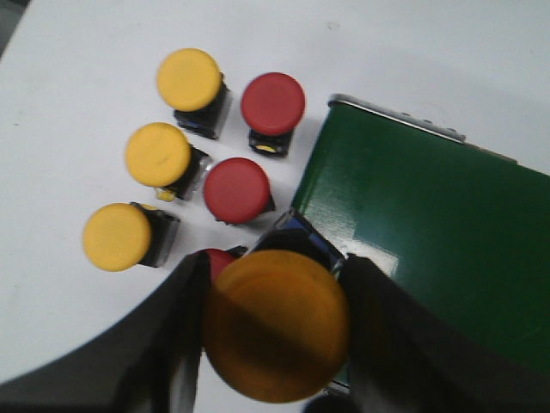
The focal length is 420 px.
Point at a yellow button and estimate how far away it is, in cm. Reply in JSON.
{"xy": [275, 323], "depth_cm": 10.5}
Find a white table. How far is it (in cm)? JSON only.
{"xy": [86, 86], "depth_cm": 32.8}
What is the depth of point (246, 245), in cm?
31.0
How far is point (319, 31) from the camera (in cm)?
32.8
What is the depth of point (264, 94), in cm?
24.6
